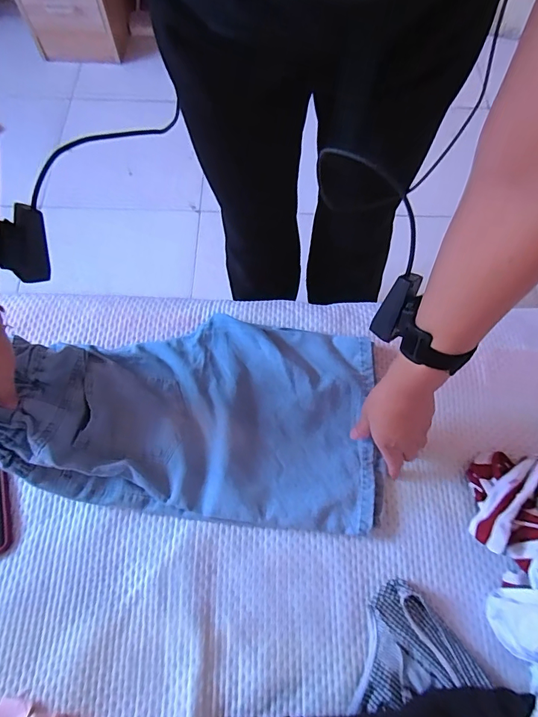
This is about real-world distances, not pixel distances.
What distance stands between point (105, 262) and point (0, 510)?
1.078 meters

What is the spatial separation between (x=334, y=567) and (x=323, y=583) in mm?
23

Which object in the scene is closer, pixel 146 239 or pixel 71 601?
pixel 71 601

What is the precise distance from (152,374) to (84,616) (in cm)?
31.6

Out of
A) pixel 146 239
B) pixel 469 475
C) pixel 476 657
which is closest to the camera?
pixel 476 657

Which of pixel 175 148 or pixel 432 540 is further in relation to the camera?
pixel 175 148

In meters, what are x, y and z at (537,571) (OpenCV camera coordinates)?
(0.312, 0.249, 0.467)

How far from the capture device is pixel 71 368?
0.549 m

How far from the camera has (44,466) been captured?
509mm

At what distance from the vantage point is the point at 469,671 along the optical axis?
1.494 feet

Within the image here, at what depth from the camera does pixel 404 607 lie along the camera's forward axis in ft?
1.568

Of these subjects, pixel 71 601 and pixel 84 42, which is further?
pixel 84 42

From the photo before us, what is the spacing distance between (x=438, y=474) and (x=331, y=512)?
0.545 ft

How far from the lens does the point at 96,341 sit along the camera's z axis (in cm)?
63.4

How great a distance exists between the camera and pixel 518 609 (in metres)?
0.458

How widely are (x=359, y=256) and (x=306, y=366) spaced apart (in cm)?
39.6

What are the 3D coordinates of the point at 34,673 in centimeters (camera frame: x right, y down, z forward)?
(-27.0, 36.4, 45.8)

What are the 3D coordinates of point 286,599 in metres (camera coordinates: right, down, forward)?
(0.021, 0.296, 0.491)

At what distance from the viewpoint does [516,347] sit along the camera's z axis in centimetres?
64.7

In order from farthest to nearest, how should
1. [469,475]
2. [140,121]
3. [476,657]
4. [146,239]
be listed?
[140,121] > [146,239] > [469,475] > [476,657]

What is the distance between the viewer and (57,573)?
1.651 feet

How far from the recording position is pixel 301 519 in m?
0.511

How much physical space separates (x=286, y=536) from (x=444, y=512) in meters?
0.215
